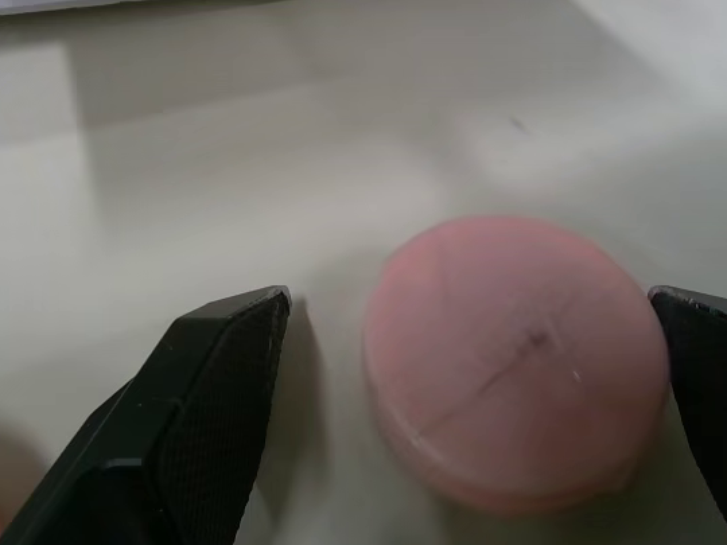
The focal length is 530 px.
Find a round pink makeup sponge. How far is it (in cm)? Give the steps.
Pixel: (516, 347)
Opposite edges: (366, 366), (667, 366)
Size in pixels = 667 - 366 = 301 px
True size ≈ 4.9 cm
Depth = focal length · true size / size in pixels = 530 · 4.9 / 301 = 8.6 cm
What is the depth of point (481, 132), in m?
0.141
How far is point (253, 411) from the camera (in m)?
0.077
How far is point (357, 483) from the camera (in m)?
0.087
